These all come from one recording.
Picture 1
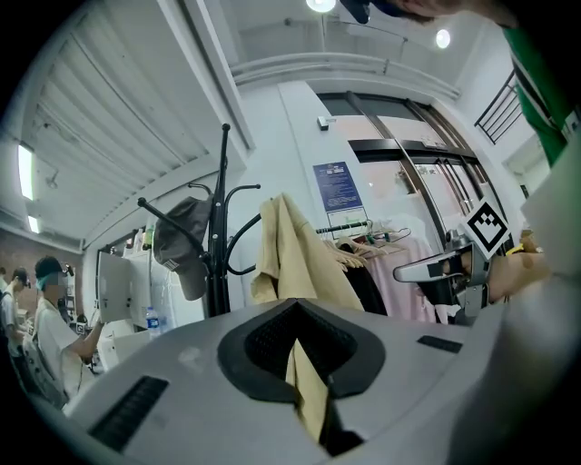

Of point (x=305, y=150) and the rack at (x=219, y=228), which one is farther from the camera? Point (x=305, y=150).
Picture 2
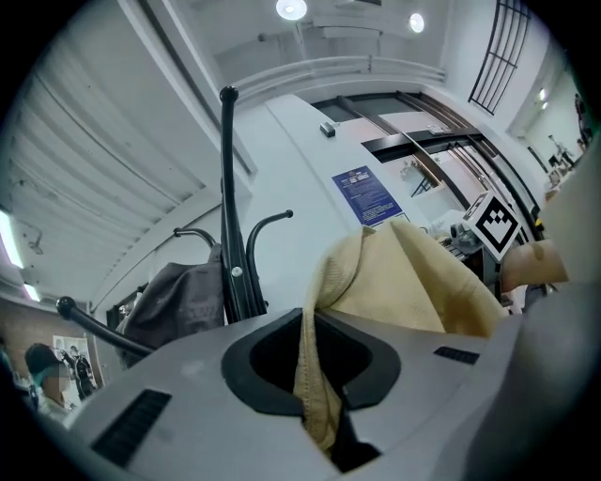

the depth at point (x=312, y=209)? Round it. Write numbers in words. Ninety-three centimetres.
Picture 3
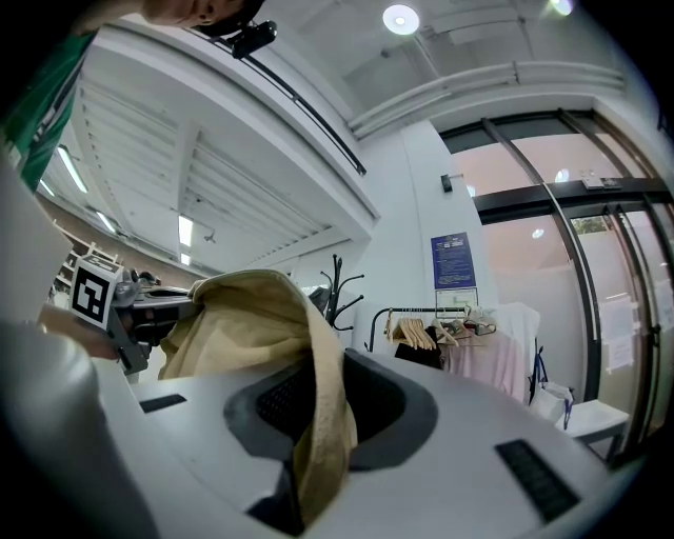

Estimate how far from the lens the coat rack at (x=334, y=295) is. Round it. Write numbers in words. Eighty-five centimetres.
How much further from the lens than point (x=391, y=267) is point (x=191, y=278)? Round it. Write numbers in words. Two hundred thirty-two centimetres.
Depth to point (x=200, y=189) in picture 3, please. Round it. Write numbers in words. One hundred fifty-one centimetres.
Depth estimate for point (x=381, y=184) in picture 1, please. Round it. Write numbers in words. One hundred forty-four centimetres.
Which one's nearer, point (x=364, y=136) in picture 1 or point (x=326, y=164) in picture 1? Point (x=326, y=164) in picture 1.
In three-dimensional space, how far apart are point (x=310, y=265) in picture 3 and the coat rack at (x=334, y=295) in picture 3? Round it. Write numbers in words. One hundred forty-five centimetres.
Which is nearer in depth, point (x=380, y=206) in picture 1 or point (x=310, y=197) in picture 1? Point (x=310, y=197) in picture 1.
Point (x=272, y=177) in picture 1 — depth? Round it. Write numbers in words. One hundred sixteen centimetres.
